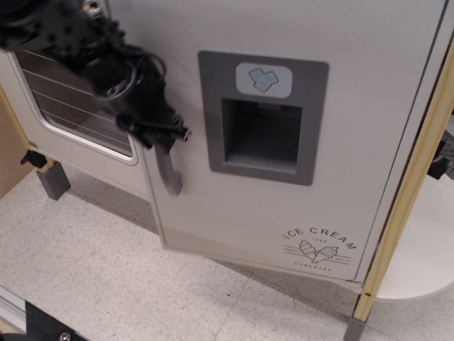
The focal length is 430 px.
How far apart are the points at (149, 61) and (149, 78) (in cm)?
1.5
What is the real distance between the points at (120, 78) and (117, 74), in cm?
0.5
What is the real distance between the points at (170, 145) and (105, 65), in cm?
13.1
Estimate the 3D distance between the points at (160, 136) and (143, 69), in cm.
6.7
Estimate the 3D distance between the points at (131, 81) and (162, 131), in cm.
6.7
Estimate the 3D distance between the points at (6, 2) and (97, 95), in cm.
13.7
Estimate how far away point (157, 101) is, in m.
0.395
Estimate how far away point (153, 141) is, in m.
0.415
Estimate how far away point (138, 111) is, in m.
0.382
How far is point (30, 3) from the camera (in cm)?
22.3
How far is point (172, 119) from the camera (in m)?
0.381
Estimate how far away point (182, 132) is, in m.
0.394
